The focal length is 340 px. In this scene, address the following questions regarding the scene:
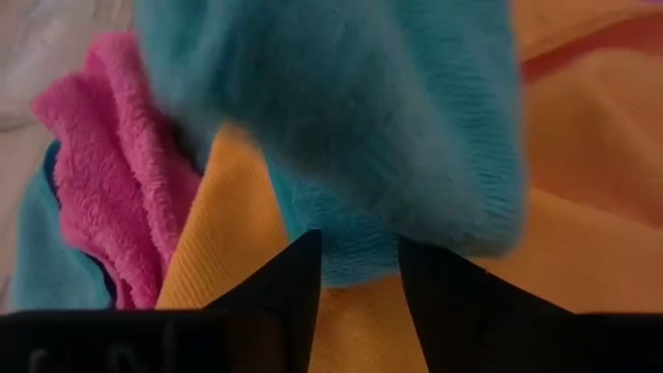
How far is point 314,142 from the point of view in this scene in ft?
0.303

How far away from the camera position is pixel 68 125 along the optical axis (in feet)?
0.539

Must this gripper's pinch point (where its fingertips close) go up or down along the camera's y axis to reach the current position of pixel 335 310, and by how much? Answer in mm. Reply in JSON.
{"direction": "down", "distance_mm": 27}

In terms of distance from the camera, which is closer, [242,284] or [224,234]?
[242,284]

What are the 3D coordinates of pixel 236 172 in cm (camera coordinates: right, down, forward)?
(-4.1, -0.7, 14.1)

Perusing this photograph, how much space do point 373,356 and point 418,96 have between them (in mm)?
92

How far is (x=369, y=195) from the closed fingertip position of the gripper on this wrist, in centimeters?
2.1

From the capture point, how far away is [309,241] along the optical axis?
0.304 ft

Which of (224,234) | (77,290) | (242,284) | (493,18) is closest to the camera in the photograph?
(242,284)

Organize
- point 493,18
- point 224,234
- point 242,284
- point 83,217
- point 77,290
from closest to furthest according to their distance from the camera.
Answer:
point 242,284
point 493,18
point 224,234
point 83,217
point 77,290

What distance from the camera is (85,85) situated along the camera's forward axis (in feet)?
0.573

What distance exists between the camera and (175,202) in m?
0.146

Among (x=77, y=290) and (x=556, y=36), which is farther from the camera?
(x=77, y=290)

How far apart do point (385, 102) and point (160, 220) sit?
10.7cm

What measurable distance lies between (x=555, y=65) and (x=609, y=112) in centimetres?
2.8

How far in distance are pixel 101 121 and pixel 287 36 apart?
141 millimetres

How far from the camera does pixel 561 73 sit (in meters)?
0.135

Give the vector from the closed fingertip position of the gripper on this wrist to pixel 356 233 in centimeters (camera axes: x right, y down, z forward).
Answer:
(-0.3, -0.5, 0.1)

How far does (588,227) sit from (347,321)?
0.098 meters

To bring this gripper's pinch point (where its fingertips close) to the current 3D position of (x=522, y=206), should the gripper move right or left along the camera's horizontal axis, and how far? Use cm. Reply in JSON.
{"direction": "right", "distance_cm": 5.1}

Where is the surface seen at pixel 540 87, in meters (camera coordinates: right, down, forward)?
(0.085, -0.042, 0.136)

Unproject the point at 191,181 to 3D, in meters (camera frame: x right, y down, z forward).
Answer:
(-0.067, -0.004, 0.157)

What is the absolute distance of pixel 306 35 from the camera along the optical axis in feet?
0.261

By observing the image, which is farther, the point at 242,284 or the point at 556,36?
the point at 556,36

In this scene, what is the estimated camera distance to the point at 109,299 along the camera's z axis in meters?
0.162

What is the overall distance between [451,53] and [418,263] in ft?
0.211

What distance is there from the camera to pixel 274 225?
13.6 cm
